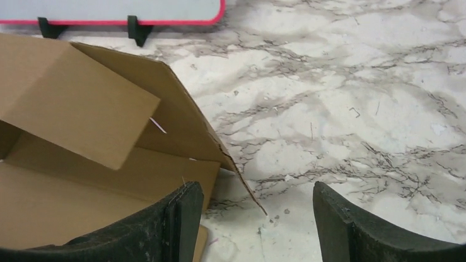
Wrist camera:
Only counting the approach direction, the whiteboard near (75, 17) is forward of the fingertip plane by 33.5cm.
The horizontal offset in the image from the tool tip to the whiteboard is 27.8cm left.
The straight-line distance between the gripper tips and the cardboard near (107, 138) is 9.1cm.
